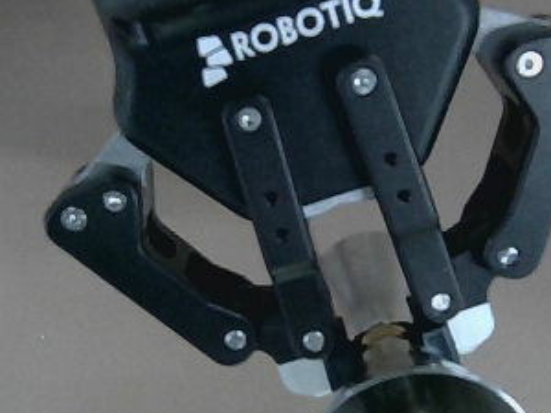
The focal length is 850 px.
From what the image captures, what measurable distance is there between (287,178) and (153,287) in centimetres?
4.0

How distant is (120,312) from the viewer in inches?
14.68

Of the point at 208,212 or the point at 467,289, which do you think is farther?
the point at 208,212

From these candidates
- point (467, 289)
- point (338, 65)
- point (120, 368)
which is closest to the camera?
point (338, 65)

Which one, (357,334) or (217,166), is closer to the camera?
(217,166)

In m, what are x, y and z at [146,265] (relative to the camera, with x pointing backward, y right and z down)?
(-0.192, -0.029, 0.013)

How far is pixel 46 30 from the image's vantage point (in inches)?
14.91

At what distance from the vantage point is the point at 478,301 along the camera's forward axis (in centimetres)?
20.2

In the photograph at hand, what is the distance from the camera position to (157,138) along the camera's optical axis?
185 mm

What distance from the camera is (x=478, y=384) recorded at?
0.16 metres

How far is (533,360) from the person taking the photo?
1.217ft

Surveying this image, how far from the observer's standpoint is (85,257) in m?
0.19

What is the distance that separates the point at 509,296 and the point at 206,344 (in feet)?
0.69

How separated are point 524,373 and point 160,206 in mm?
177

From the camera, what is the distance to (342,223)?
37.3cm

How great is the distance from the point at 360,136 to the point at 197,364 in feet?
0.71

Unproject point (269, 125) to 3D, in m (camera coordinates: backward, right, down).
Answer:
(-0.179, -0.001, -0.017)

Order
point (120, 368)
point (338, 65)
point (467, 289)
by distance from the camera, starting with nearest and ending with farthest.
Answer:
point (338, 65) < point (467, 289) < point (120, 368)

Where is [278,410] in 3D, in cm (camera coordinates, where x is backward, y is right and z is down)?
(-37.0, 0.1, 9.0)

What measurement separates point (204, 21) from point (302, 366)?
0.08 meters

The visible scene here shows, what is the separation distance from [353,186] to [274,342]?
1.70 inches

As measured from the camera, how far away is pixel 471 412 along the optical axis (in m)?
0.17

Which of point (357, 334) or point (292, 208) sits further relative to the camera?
point (357, 334)
